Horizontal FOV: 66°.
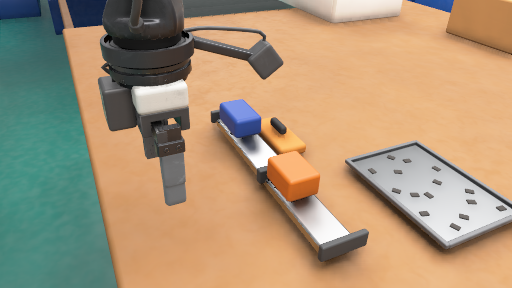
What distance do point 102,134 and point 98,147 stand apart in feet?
0.164

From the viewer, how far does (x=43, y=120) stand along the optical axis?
8.358 feet

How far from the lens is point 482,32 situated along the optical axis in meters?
1.369

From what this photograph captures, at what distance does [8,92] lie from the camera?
289.0cm

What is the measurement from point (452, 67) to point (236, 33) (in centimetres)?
72.3

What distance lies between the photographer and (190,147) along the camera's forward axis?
0.772 m

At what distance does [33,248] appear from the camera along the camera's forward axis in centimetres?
163.0

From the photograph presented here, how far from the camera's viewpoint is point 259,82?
1.054 m

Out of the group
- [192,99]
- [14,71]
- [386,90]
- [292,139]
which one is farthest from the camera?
[14,71]

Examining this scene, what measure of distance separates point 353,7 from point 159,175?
3.942ft

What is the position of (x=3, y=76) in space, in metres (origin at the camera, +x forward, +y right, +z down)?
(3.138, -2.001, -0.535)

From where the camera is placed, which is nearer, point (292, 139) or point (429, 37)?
point (292, 139)

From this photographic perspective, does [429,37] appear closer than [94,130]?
No

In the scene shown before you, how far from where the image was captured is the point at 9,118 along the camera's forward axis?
2.559 meters

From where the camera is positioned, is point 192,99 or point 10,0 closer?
point 192,99

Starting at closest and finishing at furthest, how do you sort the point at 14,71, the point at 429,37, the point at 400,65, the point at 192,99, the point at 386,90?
1. the point at 192,99
2. the point at 386,90
3. the point at 400,65
4. the point at 429,37
5. the point at 14,71

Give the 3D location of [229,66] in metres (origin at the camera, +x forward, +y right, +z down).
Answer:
(1.149, -0.077, -0.225)

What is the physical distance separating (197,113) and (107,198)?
0.320 meters

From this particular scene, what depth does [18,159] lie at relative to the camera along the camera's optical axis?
7.117 ft

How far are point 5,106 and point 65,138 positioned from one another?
27.43 inches

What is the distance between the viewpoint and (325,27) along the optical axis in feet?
5.011

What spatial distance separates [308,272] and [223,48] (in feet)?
1.084

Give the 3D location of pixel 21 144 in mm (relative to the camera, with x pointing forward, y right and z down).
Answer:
(2299, -1361, 3)
